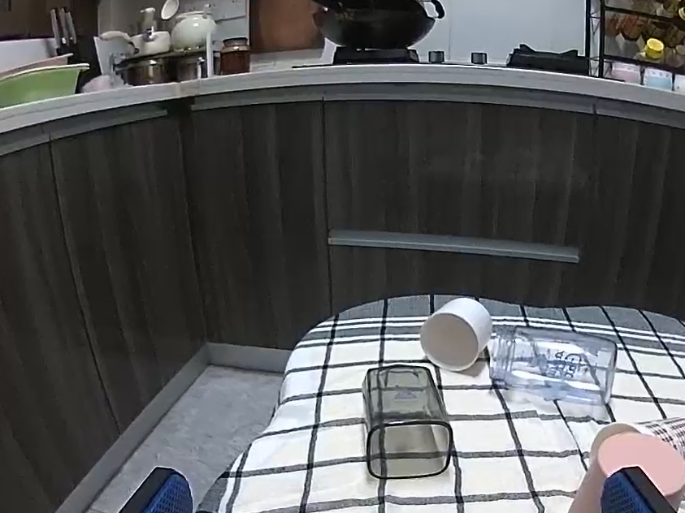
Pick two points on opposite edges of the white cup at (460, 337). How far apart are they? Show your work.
Physical size ≈ 6.6 cm
Opposite edges: (435, 312), (479, 356)
Apparent size = sqrt((479 - 435)^2 + (356 - 312)^2) = 62 px
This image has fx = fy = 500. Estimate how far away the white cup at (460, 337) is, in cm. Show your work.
Depth = focal length * physical size / apparent size = 500 * 6.6 / 62 = 53.2 cm
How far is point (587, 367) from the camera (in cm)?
45.0
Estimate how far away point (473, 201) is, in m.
1.09
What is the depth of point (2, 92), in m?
0.80
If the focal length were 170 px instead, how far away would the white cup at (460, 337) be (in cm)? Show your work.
Depth = focal length * physical size / apparent size = 170 * 6.6 / 62 = 18.1 cm
